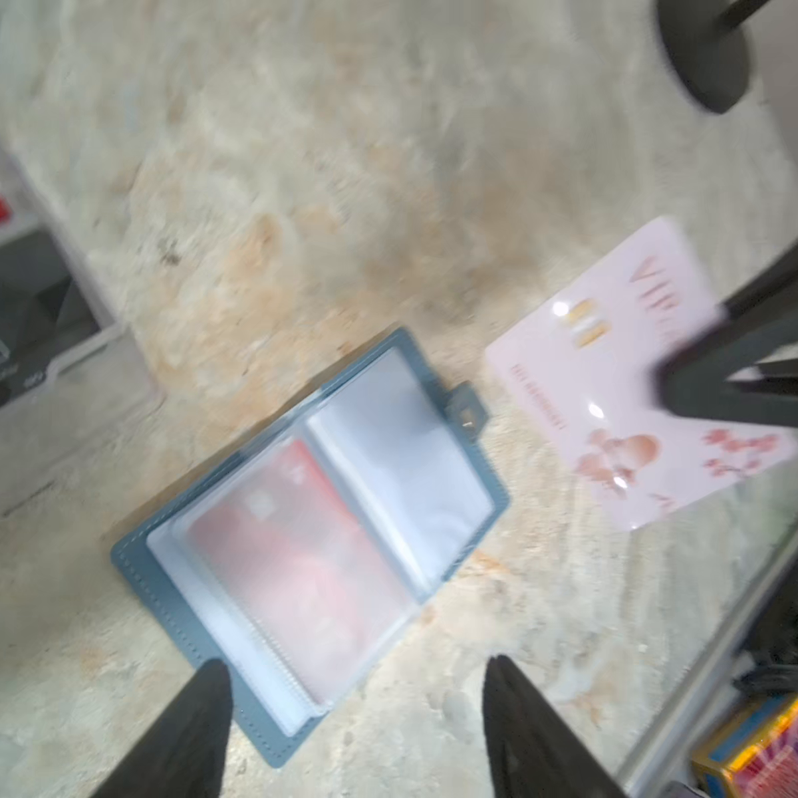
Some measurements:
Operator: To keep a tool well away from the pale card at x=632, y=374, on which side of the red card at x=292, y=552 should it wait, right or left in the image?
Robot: left
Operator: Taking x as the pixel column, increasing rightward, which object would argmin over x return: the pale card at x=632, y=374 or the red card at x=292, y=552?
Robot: the red card
